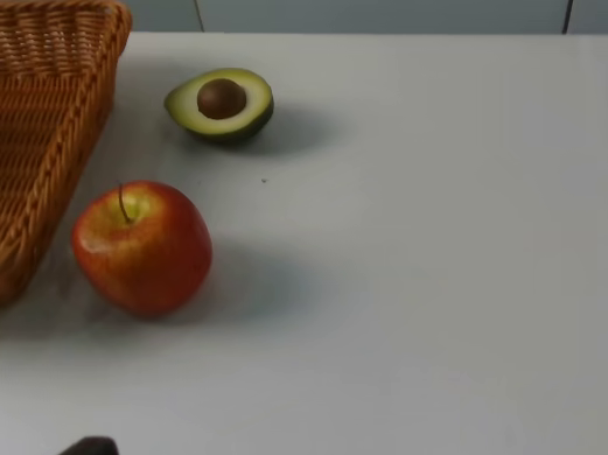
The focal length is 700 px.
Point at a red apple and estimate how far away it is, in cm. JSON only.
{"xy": [144, 249], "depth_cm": 41.3}
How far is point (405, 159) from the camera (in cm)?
54.6
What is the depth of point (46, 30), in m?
0.584
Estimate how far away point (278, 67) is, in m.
0.622
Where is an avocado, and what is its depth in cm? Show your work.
Pixel: (219, 104)
Edge pixels: (167, 110), (272, 99)
Apparent span = √((272 - 167)² + (110 - 99)²) = 106 px
Real span ≈ 8.2 cm
Distance = focal length · real span / apparent span = 700 · 8.2 / 106 = 54.2 cm
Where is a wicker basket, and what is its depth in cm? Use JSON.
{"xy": [47, 123], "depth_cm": 56.6}
